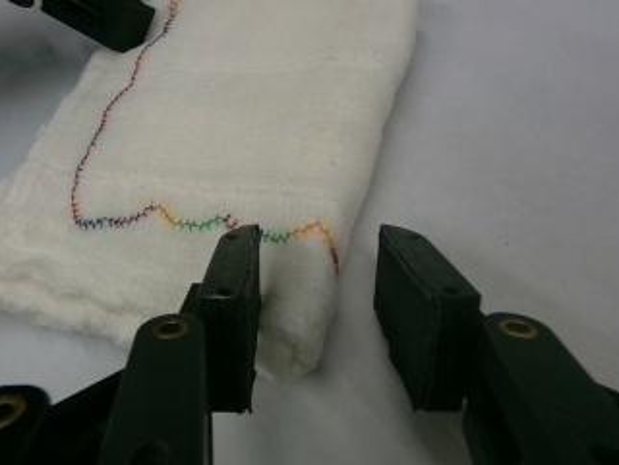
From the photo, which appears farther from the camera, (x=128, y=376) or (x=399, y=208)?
(x=399, y=208)

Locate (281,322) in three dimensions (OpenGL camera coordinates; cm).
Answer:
(-0.6, -1.9, -9.0)

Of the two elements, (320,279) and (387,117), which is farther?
(387,117)

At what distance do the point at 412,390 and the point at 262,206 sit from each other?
6.2cm

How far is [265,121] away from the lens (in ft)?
0.429

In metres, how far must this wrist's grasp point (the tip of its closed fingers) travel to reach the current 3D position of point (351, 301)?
0.016

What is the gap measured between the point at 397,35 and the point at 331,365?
0.103 metres

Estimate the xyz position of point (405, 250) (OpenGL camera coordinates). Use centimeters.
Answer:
(1.9, -0.4, -8.4)

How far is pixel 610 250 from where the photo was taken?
0.363ft

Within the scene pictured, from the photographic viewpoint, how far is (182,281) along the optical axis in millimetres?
102

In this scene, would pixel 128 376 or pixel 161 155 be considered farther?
pixel 161 155

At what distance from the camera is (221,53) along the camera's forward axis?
152 millimetres

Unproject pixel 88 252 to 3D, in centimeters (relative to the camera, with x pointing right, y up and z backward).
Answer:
(-6.8, -0.6, -12.5)

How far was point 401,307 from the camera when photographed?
0.082m

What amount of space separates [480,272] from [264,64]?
9.6 cm

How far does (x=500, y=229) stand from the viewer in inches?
4.67

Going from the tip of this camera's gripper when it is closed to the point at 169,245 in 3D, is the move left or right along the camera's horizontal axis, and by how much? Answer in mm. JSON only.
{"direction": "left", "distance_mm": 42}

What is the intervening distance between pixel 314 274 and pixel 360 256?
0.077ft

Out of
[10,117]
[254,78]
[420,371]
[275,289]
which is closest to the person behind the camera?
[420,371]

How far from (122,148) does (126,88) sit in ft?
0.100

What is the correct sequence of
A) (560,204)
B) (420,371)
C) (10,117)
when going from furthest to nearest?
(10,117), (560,204), (420,371)

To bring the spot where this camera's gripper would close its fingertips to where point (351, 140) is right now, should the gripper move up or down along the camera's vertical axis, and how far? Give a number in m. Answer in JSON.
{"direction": "up", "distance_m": 0.033}

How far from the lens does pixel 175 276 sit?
111 mm

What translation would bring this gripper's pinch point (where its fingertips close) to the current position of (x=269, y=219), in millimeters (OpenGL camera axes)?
(-13, 10, -1)

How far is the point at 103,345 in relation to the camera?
4.92 inches

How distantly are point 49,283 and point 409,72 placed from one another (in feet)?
0.458

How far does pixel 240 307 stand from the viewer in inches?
2.72
